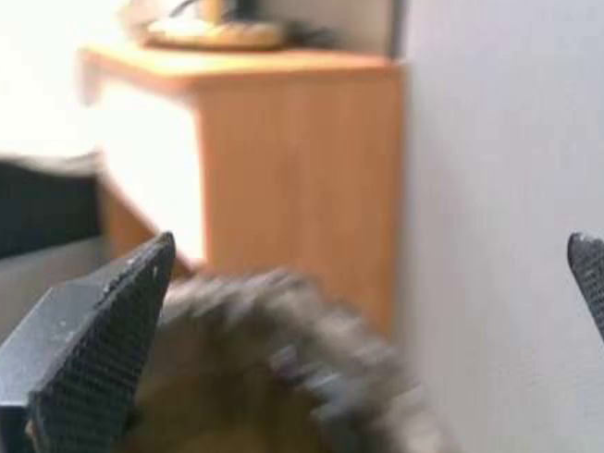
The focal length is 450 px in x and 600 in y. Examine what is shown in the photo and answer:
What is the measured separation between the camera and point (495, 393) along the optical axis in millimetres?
578

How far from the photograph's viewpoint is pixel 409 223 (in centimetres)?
63.9

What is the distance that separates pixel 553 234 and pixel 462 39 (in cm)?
19.8

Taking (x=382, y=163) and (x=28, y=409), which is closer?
(x=28, y=409)

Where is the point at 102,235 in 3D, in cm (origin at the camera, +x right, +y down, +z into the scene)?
(-35.4, 1.2, 82.6)

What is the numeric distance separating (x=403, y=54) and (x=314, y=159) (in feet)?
0.528

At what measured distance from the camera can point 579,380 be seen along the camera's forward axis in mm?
484

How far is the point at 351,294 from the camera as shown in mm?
676

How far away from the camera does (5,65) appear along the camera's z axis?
69.5cm

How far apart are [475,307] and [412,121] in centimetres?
20.3

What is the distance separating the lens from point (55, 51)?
72.5cm

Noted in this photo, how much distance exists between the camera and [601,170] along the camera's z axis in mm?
425

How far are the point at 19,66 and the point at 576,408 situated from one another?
0.839 metres

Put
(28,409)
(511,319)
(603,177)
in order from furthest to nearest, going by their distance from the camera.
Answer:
(511,319) → (603,177) → (28,409)

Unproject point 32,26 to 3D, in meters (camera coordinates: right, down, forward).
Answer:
(-0.403, -0.226, 0.705)

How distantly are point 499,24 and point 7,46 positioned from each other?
68.3 cm

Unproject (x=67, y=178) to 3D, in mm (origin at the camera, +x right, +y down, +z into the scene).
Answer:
(-394, -60, 789)

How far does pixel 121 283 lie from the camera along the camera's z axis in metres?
0.098

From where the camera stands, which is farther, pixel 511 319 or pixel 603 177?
pixel 511 319

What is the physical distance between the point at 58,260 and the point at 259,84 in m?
0.506

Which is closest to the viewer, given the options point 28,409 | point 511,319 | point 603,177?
point 28,409

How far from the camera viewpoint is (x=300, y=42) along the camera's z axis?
758mm
